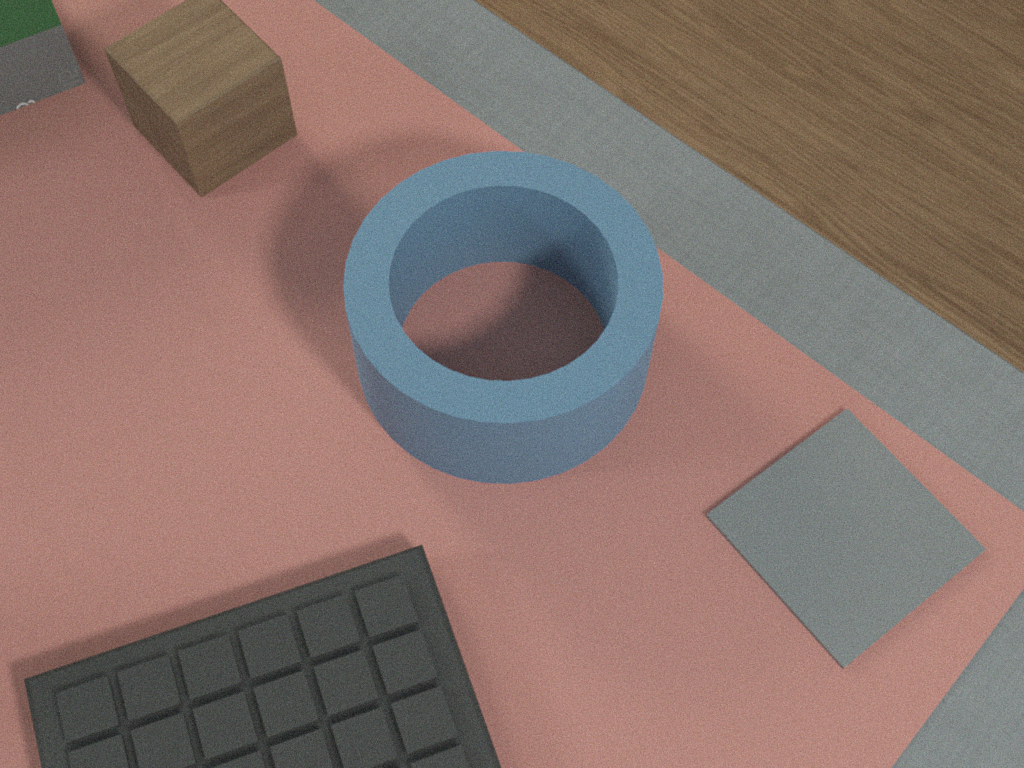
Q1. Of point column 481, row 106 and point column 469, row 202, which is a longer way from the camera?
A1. Point column 481, row 106, by depth.

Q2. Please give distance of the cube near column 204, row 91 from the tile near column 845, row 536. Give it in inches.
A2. About 10.8 inches, straight-line.

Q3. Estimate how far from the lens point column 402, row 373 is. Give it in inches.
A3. It's about 16.4 inches away.

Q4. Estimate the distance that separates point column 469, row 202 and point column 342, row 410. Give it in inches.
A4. That's roughly 3.4 inches.

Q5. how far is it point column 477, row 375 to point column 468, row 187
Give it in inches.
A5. Looks like 2.7 inches.

